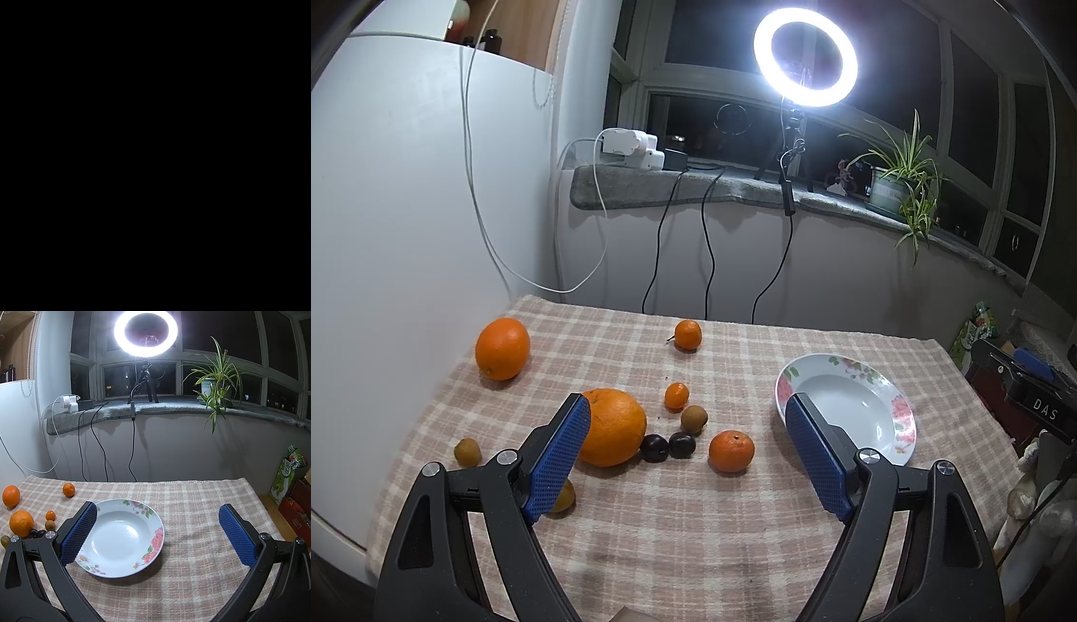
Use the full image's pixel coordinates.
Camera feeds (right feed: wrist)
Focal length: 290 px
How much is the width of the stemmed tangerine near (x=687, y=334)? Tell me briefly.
Edge to edge, the stemmed tangerine near (x=687, y=334) spans 1.5 inches.
